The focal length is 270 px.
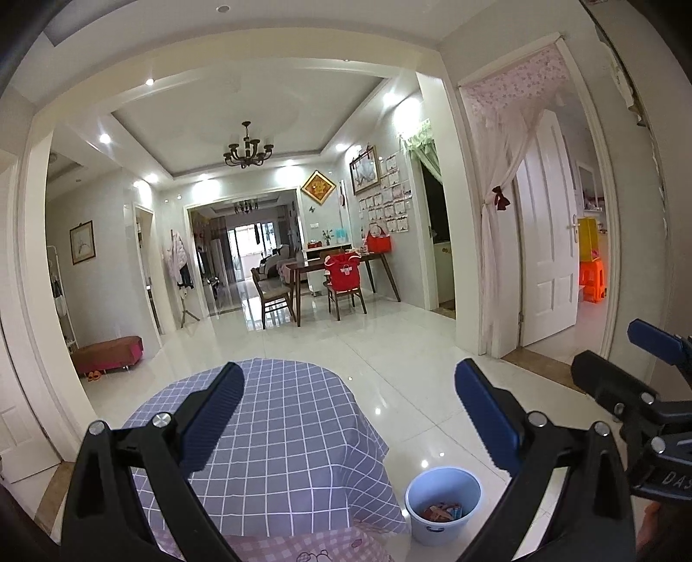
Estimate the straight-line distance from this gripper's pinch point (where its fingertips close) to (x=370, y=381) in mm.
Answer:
1926

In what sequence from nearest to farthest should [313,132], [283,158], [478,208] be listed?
1. [478,208]
2. [313,132]
3. [283,158]

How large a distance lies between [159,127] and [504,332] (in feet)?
14.13

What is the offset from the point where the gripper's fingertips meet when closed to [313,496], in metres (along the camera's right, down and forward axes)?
(-0.049, 0.272, 0.177)

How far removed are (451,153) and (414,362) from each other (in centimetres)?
169.7

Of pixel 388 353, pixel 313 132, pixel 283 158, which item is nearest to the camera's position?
pixel 388 353

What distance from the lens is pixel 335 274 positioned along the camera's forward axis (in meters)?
3.38

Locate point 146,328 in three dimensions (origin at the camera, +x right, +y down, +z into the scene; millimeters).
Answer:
(-2897, 546, 3035)

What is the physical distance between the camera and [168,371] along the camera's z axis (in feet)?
8.00

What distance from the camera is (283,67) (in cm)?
161.5

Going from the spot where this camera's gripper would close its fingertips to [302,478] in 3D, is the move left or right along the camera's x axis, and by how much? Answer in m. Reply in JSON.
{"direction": "left", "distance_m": 0.068}

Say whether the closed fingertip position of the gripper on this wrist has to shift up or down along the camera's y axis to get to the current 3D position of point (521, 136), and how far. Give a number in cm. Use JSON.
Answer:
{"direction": "up", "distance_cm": 97.8}

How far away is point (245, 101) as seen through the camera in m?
2.37

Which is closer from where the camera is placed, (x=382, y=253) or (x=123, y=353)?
(x=123, y=353)

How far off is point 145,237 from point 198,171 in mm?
1552

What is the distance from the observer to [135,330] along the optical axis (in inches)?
113.60

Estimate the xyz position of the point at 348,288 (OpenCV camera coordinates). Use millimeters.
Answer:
(31, -28, 3473)

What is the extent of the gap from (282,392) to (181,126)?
3.58 meters

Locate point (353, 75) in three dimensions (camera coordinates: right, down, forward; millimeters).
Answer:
(72, -2328, 2163)

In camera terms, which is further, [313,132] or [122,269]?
[313,132]

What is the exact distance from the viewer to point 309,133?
374.5 centimetres

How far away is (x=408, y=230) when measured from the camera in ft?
10.78

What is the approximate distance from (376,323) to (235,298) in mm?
3334

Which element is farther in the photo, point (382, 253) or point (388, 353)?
point (382, 253)

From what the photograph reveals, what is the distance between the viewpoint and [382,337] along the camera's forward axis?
273.4 centimetres

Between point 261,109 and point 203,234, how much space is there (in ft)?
10.64

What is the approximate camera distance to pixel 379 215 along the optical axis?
12.791ft
